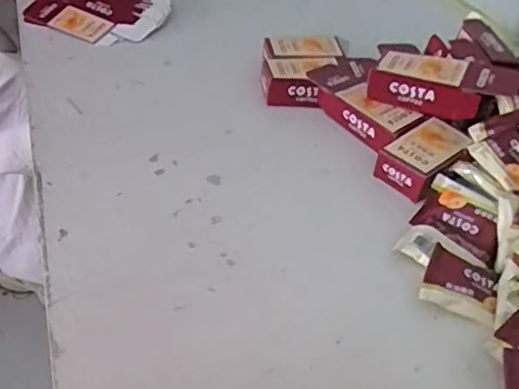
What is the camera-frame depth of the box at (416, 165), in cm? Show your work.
Edge pixels: (447, 123), (390, 186)
Actual size across the view ≈ 8.6 cm
Size in the image = √((447 - 390)² + (186 - 123)²) = 85 px
Focal length ≈ 560 px
Depth = focal length · actual size / size in the image = 560 · 8.6 / 85 = 56.7 cm
